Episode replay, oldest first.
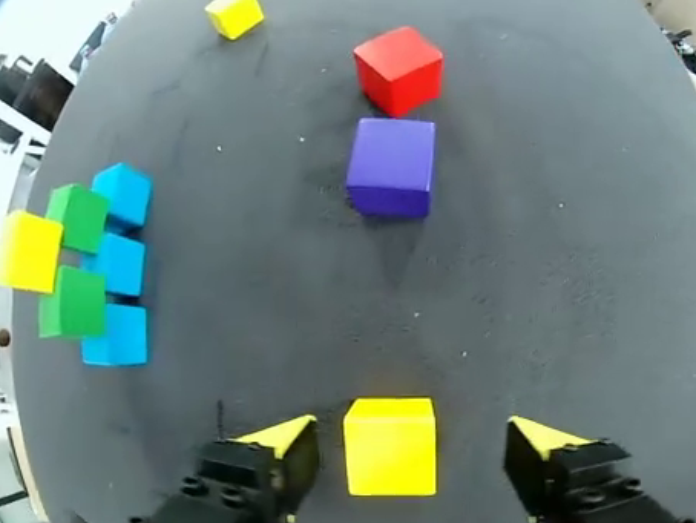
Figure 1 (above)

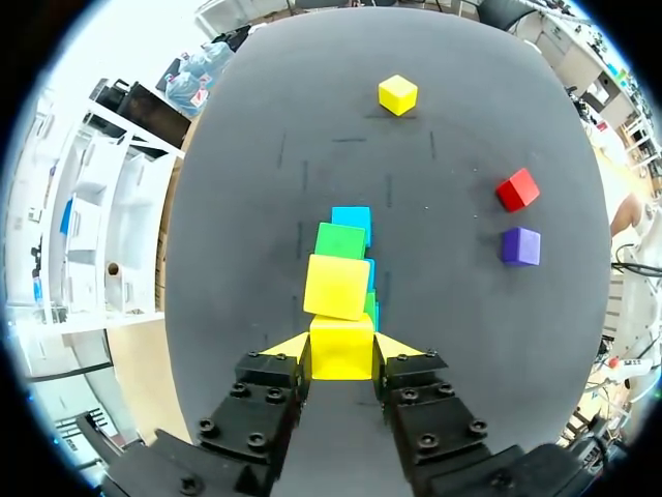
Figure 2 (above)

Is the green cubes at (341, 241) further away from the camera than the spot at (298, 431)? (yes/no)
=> No.
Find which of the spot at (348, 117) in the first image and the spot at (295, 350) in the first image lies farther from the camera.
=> spot at (348, 117) in the first image
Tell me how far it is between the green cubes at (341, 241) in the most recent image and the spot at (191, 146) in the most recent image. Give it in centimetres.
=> 30
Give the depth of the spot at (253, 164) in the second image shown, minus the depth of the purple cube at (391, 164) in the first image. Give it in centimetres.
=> 11
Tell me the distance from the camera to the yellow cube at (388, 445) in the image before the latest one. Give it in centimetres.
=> 9
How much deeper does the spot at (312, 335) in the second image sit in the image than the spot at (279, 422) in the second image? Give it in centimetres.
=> 5
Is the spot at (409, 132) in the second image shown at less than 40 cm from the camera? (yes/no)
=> Yes.
